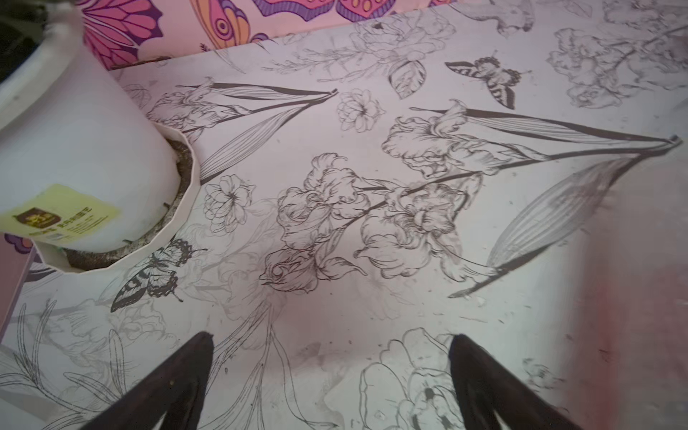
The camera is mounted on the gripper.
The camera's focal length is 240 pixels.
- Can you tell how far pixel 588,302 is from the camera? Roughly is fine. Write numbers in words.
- eighteen centimetres
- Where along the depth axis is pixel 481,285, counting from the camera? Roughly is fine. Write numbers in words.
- nineteen centimetres
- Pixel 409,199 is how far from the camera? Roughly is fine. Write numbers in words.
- twenty-three centimetres
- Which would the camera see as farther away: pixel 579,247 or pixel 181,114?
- pixel 181,114
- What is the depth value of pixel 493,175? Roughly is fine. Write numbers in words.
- twenty-three centimetres
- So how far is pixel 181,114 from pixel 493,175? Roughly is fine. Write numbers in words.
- thirty-seven centimetres
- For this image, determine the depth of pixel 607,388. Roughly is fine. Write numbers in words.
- sixteen centimetres
